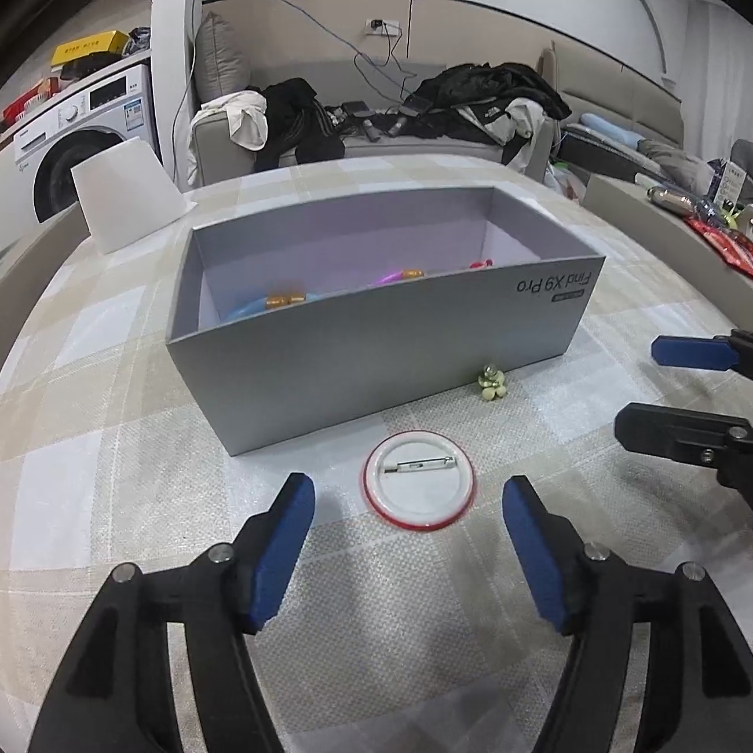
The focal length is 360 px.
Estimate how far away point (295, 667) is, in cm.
8.5
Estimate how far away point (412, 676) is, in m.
0.087
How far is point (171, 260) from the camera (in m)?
0.246
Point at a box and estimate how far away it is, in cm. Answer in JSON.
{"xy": [275, 375], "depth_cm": 11.4}
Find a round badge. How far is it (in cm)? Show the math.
Location: (420, 482)
Edges: (381, 442), (457, 518)
Size in pixels = sqrt((457 - 381)**2 + (518 - 442)**2) = 107 px
True size ~ 4.2 cm
Distance = focal length * true size / size in pixels = 360 * 4.2 / 107 = 14.1 cm
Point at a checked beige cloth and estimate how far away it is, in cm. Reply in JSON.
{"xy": [400, 639], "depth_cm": 9.5}
